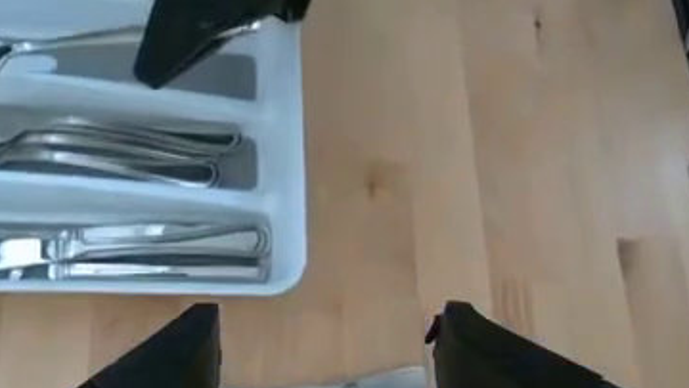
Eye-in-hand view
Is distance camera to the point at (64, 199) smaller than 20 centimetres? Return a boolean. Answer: False
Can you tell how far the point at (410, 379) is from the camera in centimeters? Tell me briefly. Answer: It's about 35.4 centimetres away.
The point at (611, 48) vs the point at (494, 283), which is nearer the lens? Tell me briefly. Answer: The nearer one is the point at (494, 283).
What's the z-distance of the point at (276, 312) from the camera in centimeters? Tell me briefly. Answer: Approximately 34.9 centimetres.
